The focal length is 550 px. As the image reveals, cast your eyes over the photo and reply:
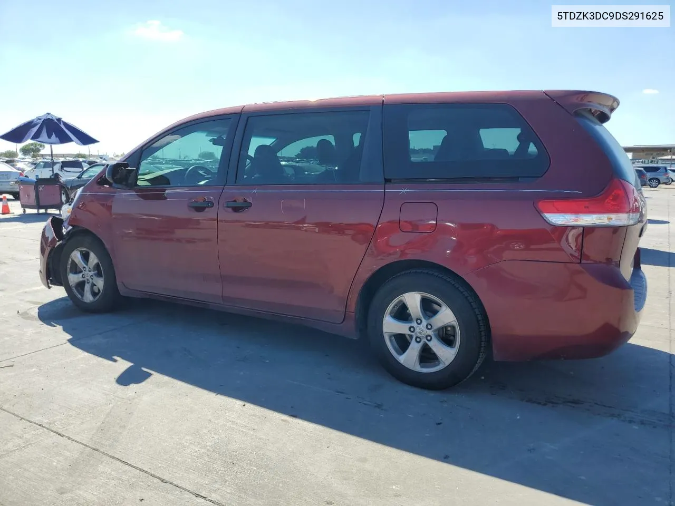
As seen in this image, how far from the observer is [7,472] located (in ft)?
8.77

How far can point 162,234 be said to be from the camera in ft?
15.0

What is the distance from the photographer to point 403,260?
11.8ft

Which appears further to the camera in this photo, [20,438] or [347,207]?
[347,207]

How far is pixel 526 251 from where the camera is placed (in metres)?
3.20

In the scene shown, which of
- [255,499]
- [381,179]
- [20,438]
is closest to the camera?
[255,499]

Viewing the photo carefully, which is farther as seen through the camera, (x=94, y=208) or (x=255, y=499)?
(x=94, y=208)

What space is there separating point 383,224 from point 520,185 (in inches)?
34.5

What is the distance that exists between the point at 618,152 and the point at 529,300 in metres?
1.12

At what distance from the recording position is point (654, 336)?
481cm

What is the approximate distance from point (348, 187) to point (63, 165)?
20.7 m

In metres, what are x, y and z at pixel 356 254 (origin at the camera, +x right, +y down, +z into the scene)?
(0.13, 0.01, 3.72)

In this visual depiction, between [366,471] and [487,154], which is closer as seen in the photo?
[366,471]

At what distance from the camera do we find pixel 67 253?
5266 millimetres

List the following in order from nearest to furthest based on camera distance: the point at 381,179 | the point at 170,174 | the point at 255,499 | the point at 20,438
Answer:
the point at 255,499 < the point at 20,438 < the point at 381,179 < the point at 170,174

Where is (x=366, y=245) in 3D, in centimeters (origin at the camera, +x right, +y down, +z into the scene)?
(19, -5, 367)

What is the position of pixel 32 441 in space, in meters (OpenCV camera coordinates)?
(-1.63, 1.01, 2.96)

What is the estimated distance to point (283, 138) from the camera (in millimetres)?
4195

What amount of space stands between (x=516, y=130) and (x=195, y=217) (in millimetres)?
2470

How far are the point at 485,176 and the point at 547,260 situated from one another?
64 centimetres

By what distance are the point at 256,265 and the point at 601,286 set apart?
2.34 metres

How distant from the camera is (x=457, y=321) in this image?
3.40 meters

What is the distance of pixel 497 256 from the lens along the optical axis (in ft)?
10.7
